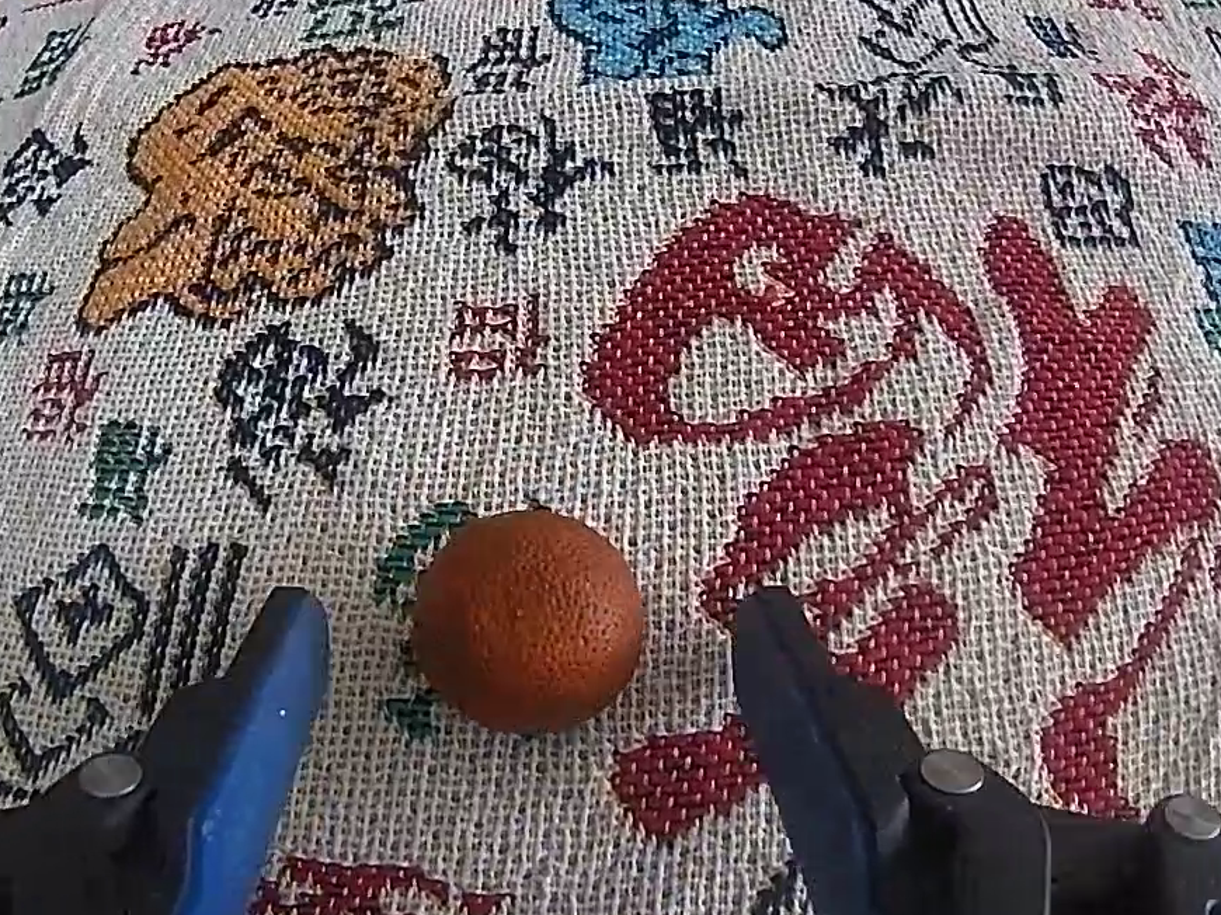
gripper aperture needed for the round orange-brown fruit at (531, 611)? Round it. ~0.03m
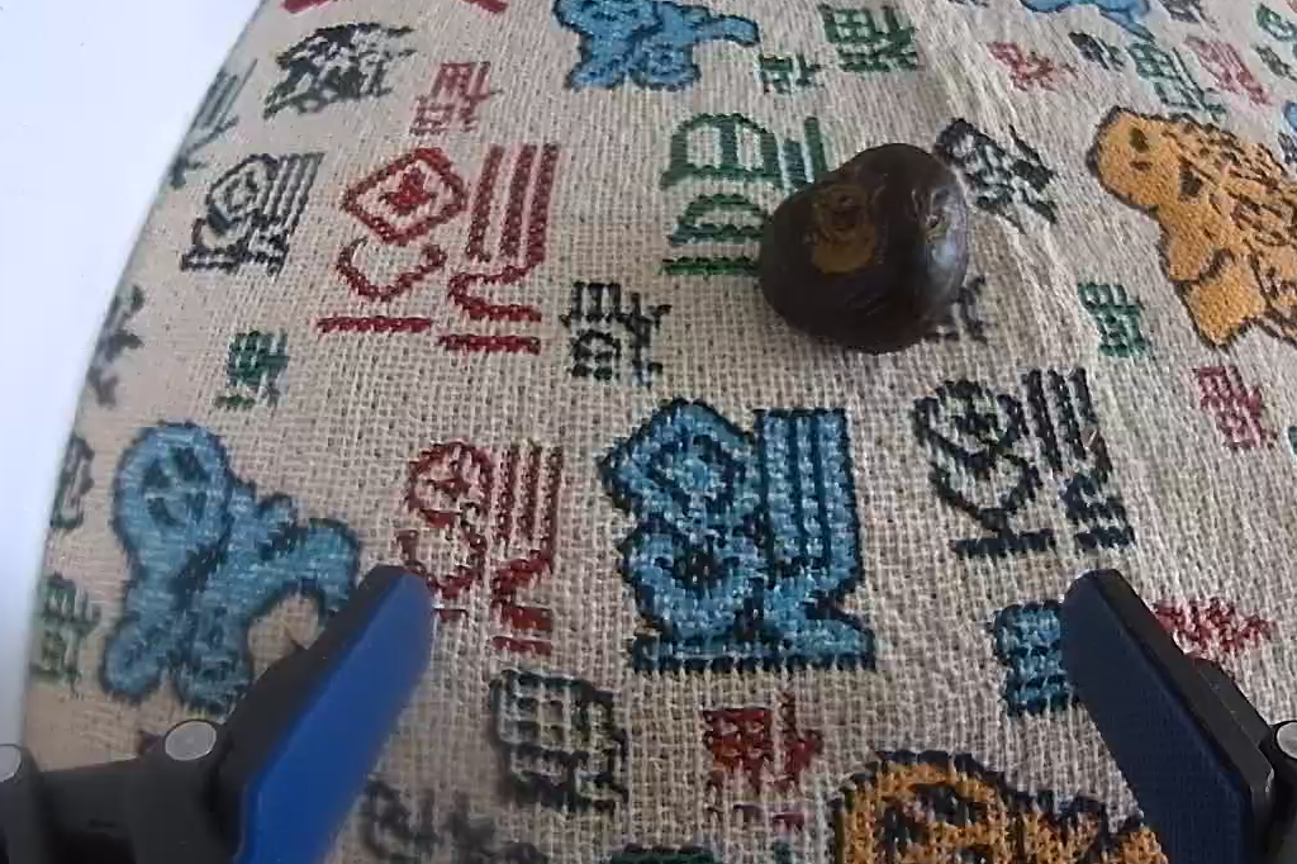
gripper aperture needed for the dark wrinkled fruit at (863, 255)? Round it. ~0.04m
